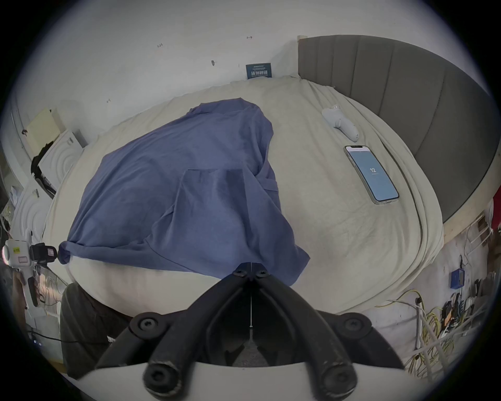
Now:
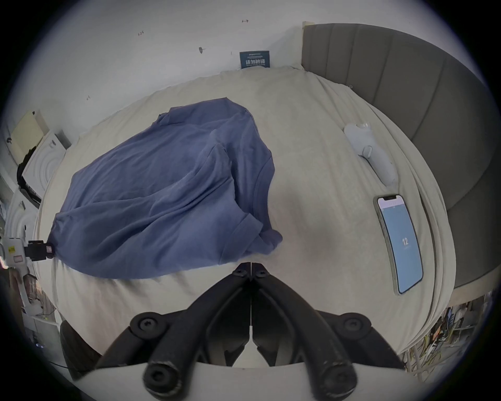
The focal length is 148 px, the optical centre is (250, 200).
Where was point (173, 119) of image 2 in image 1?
[203, 110]
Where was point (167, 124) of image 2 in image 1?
[198, 113]
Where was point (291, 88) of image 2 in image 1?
[287, 91]
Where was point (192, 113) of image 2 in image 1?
[217, 107]
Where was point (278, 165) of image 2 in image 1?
[276, 132]
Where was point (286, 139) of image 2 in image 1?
[282, 119]
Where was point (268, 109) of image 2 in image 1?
[270, 105]
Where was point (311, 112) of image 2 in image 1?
[300, 105]
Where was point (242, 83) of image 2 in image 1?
[250, 89]
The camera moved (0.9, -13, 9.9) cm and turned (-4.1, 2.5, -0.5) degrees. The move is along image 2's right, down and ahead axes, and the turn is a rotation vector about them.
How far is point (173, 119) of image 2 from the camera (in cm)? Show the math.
Match in image 1: (203, 110)
Lens distortion: too large to triangulate
Depth ≈ 26.7 cm
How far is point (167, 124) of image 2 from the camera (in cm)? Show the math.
Match in image 1: (198, 113)
Lens distortion: too large to triangulate
Depth ≈ 27.0 cm
